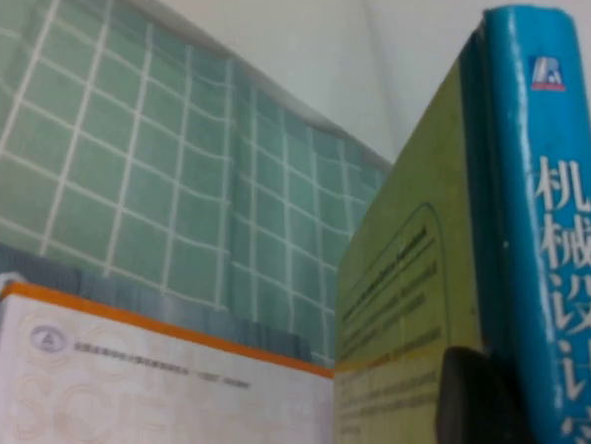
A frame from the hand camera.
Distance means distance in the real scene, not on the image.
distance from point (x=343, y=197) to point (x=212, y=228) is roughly 20 centimeters
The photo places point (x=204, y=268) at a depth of 45 centimeters.
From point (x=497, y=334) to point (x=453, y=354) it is 1 centimeter.
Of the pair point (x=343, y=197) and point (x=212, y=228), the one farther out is point (x=343, y=197).
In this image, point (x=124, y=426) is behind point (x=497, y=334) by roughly 15 centimeters.
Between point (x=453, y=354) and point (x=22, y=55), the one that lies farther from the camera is point (x=22, y=55).
